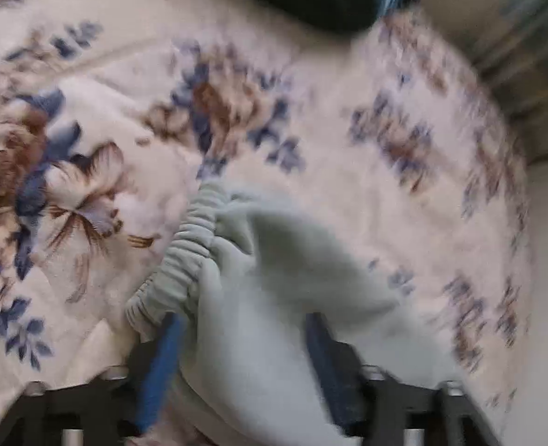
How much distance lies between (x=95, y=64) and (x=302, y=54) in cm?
32.5

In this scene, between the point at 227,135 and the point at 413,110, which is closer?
the point at 227,135

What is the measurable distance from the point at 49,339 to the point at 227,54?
1.341 ft

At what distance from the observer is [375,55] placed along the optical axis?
539mm

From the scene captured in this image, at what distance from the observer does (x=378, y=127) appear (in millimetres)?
452

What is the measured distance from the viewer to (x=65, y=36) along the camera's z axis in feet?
0.829

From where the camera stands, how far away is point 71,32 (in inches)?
10.15

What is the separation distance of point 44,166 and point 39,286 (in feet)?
0.384

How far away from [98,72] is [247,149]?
0.699 ft

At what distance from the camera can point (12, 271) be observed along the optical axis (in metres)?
0.172

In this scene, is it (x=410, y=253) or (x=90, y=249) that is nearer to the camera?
(x=90, y=249)

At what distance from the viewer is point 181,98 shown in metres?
0.303

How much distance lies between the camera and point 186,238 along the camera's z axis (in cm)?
20.4

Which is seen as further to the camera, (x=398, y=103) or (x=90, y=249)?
(x=398, y=103)

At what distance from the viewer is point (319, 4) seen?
425 mm

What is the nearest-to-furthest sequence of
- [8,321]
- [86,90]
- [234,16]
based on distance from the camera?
1. [8,321]
2. [86,90]
3. [234,16]

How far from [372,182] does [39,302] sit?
434mm

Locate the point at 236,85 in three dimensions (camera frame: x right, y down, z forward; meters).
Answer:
(-0.045, -0.182, 0.343)

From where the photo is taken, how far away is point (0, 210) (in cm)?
17.7

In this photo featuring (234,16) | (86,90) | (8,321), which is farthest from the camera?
(234,16)

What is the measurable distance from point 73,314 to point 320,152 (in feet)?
1.120

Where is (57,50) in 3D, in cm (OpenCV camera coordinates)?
(-27.4, -24.0, 24.4)

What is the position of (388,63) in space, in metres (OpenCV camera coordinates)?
(0.276, -0.373, 0.554)
